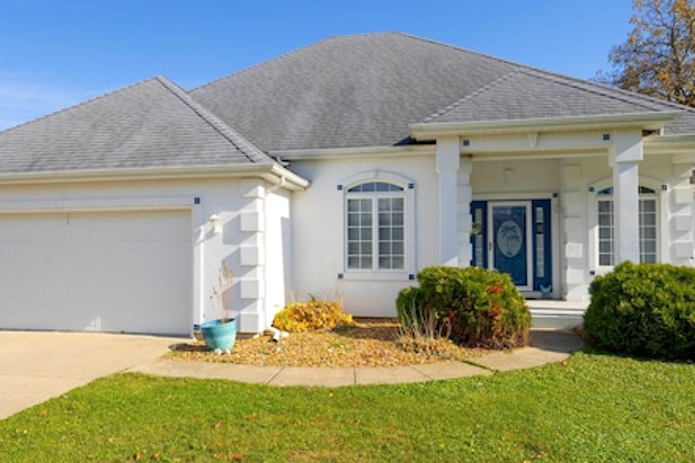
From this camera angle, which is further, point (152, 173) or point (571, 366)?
point (152, 173)

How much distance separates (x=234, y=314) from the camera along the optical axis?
8.58 meters

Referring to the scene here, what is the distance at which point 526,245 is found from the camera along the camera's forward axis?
458 inches

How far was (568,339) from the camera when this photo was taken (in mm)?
8563

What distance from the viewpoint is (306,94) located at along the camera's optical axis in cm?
1273

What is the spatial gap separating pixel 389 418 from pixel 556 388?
2306 mm

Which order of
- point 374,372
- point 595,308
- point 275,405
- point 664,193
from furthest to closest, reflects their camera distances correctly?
point 664,193, point 595,308, point 374,372, point 275,405

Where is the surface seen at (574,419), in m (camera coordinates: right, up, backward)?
(2.29, -1.89, -4.86)

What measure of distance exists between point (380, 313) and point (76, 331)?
608cm

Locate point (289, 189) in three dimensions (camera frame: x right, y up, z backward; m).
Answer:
(-1.28, 0.95, -10.41)

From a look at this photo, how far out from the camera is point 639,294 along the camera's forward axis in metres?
7.41

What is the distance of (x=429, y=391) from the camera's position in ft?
18.8

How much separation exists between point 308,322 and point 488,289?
3489 millimetres

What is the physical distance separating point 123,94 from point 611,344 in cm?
1175

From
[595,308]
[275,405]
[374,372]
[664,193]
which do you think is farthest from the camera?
[664,193]

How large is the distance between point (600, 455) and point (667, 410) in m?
1.70

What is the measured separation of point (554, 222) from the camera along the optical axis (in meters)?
11.4

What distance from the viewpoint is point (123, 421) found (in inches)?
192

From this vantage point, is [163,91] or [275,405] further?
[163,91]

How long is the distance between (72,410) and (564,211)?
10.3 m

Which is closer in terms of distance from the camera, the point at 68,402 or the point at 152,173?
the point at 68,402

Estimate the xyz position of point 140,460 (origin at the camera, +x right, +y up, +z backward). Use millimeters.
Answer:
(-1721, -1897, -4034)

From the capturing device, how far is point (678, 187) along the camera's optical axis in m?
11.0
